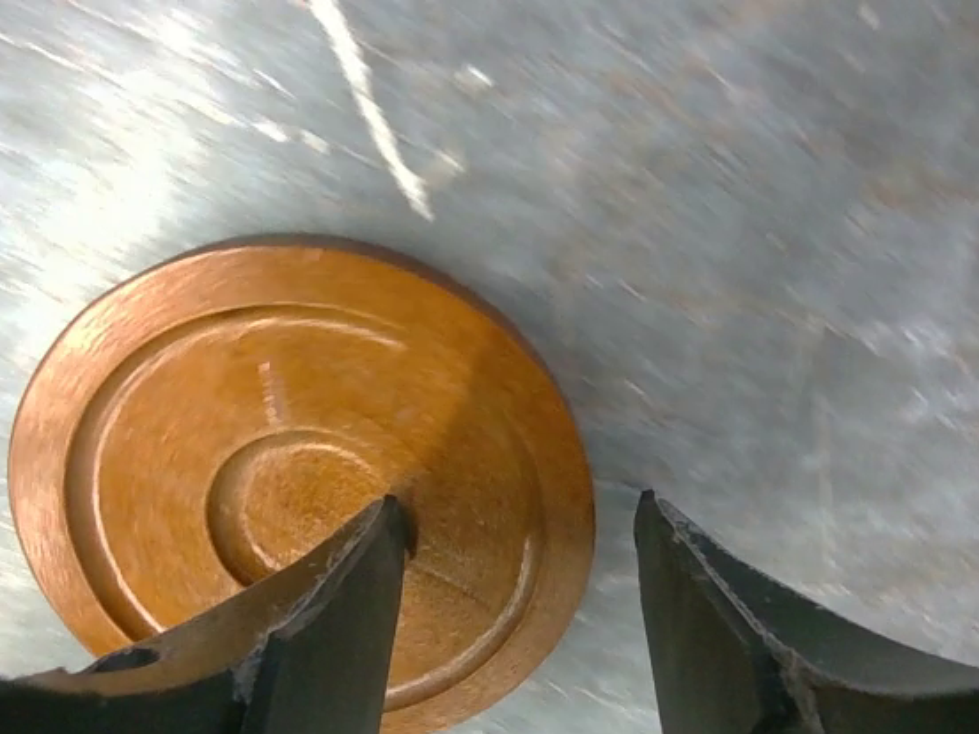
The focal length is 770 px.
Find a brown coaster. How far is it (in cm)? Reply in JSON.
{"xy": [284, 380], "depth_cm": 13.9}
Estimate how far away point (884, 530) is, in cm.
16.2
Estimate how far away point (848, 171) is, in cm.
13.2
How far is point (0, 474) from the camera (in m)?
0.152
